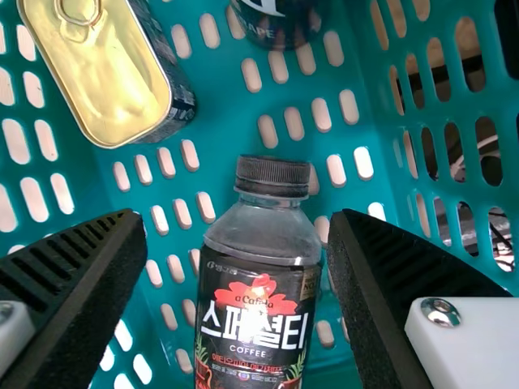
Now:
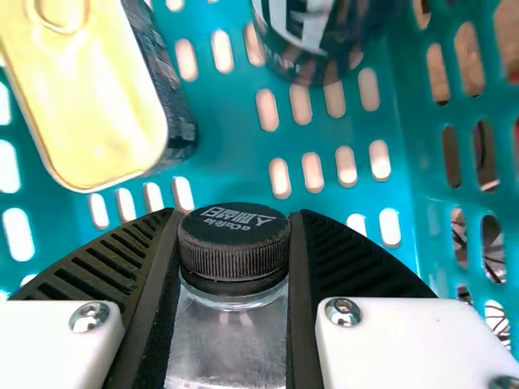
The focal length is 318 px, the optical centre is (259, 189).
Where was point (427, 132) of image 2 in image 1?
[380, 75]
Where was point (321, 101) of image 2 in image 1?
[294, 62]
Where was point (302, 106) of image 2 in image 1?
[280, 68]
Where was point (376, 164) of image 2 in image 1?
[346, 110]
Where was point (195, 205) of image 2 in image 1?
[200, 162]
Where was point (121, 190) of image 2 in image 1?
[138, 157]
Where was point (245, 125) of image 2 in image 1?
[234, 90]
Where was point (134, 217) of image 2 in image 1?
[151, 178]
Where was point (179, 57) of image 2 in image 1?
[175, 39]
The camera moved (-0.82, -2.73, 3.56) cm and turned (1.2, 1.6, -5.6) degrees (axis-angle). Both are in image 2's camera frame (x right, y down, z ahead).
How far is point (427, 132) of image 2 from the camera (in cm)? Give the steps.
Same point in image 1: (380, 75)
Lens distortion: small
Corrected for the turn = (380, 75) rotated by (-1.2, -1.6, 5.6) degrees = (379, 95)
Parallax in x = 379 - 427 = -48 px
Pixels from centre = 379 - 259 = 120 px
Depth = (focal length * move right - pixels from centre * move ahead) / parallax = (318 * (-0.82) - 120 * 3.56) / (-48) = (-260.76 - 427.2) / (-48) = -687.96 / (-48) = 14.3 cm
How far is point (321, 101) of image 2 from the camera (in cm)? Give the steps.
Same point in image 1: (294, 62)
Lens distortion: small
Corrected for the turn = (294, 62) rotated by (-1.2, -1.6, 5.6) degrees = (297, 74)
Parallax in y = 74 - 101 = -27 px
Pixels from centre = 74 - 189 = -115 px
Depth = (focal length * move down - pixels from centre * move ahead) / parallax = (318 * (-2.73) - (-115) * 3.56) / (-27) = (-868.14 - (-409.4)) / (-27) = -458.74 / (-27) = 17.0 cm
